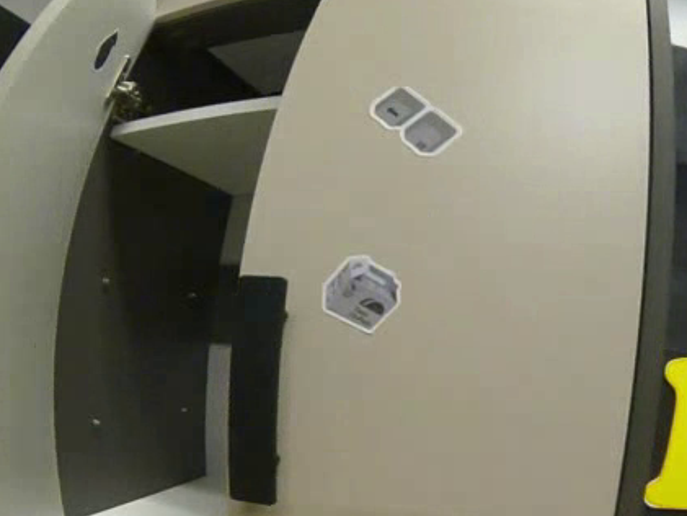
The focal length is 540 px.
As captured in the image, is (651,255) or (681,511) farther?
(681,511)

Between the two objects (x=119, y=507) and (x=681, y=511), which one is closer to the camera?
(x=119, y=507)

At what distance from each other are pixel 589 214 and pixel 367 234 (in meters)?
0.125

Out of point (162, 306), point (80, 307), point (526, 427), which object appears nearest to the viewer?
point (526, 427)

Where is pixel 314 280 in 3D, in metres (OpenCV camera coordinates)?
(-0.017, 0.013, 0.295)

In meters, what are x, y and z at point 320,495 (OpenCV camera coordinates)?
(-0.020, 0.149, 0.269)

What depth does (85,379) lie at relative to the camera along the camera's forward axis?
0.480m

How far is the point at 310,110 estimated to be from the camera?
1.064ft

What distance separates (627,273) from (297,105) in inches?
9.19

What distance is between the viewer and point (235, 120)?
1.559ft

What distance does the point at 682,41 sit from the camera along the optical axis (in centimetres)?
96.2

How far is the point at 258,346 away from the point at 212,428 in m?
0.470

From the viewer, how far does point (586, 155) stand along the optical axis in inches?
10.91

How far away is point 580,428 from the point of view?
0.245 m

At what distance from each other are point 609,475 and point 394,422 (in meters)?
0.128

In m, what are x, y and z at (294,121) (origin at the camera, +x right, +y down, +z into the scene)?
(-0.035, -0.098, 0.325)

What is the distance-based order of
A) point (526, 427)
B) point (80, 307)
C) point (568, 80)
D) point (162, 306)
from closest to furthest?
point (526, 427), point (568, 80), point (80, 307), point (162, 306)

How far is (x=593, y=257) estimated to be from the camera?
263 millimetres

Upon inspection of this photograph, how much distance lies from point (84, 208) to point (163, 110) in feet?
0.535

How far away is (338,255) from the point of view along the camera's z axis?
29.5 centimetres

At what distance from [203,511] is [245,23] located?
61.3 cm

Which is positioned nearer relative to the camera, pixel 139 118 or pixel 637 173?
pixel 637 173

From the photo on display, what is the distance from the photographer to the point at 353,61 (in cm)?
32.9
